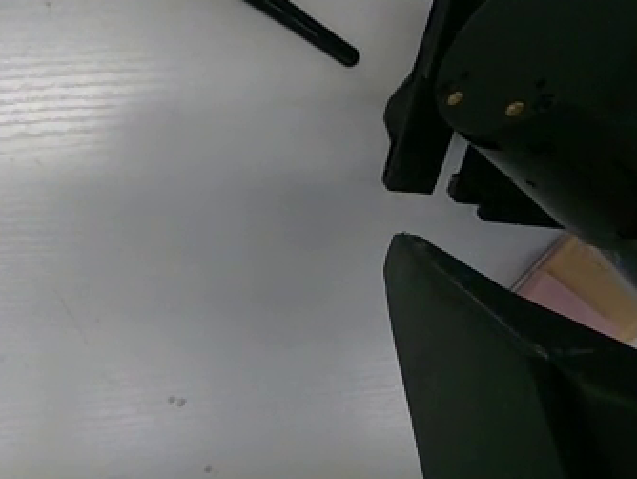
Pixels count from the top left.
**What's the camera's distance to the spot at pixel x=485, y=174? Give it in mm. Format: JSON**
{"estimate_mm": 297}

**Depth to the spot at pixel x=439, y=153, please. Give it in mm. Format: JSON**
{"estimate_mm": 318}

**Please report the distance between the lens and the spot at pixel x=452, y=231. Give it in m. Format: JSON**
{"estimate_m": 0.415}

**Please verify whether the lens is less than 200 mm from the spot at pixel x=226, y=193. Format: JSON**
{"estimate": false}

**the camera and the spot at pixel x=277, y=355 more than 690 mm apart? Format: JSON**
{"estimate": false}

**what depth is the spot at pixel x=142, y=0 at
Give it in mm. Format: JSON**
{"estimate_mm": 357}

